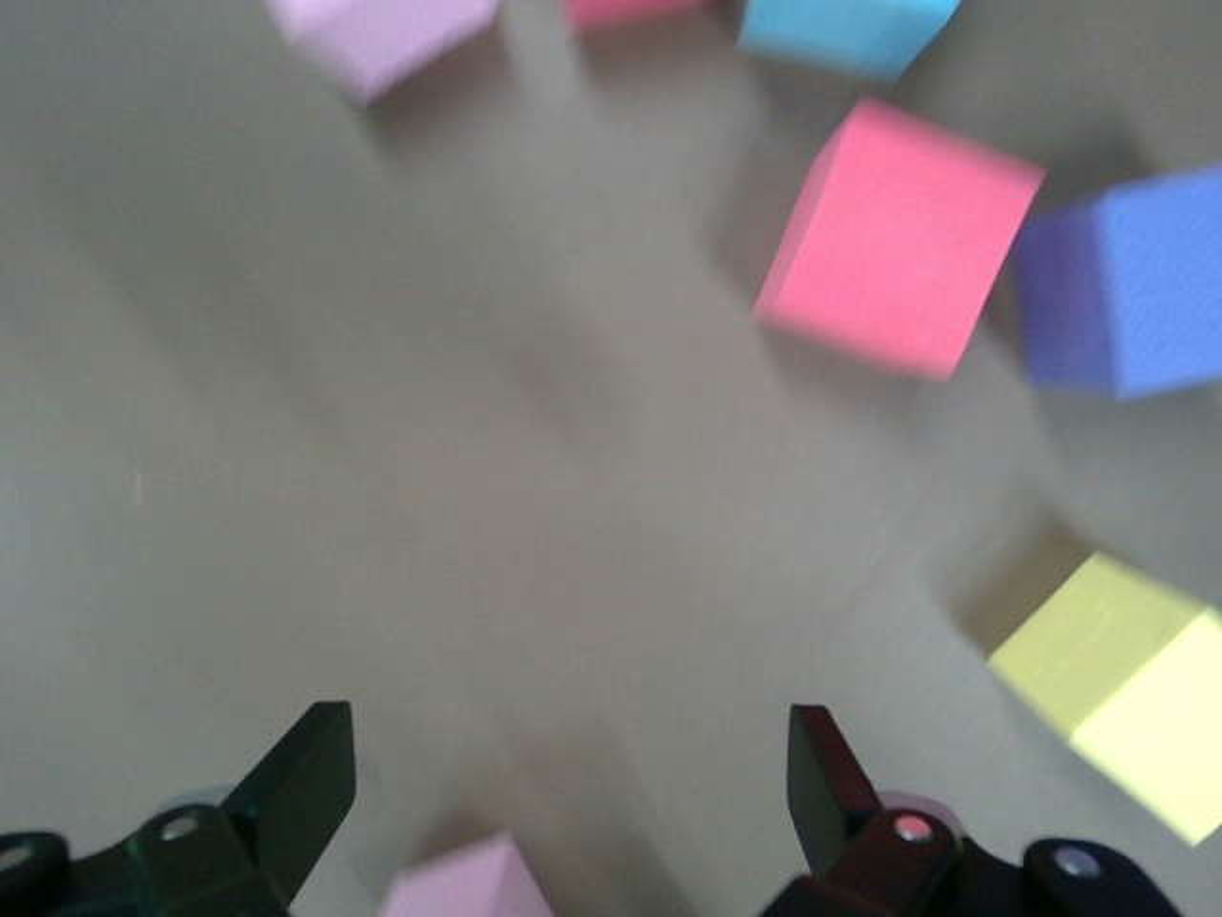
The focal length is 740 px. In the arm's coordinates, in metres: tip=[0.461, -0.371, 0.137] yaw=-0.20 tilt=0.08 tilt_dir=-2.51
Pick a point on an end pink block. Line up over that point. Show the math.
End pink block: at (482, 879)
Where the gripper would land: (611, 564)
Error right in the image ≈ -0.057 m
Error up in the image ≈ -0.134 m
Image right, in the arm's axes = (cos(yaw), sin(yaw)) = (cos(-0.20), sin(-0.20)) = (0.980, -0.199)
Image up, in the arm's axes = (-sin(yaw), cos(yaw)) = (0.199, 0.980)
Move = error right × image right + error up × image up = -0.057 × (0.980, -0.199) + (-0.134) × (0.199, 0.980) = (-0.083, -0.120) m
Goal = tip + move = (0.461, -0.371) + (-0.083, -0.120) = (0.378, -0.491) m
Length of the move = √((-0.083)² + (-0.120)²) = 0.146 m
Already lined up (within 0.02 m)? 0.146 ≥ 0.02, so no
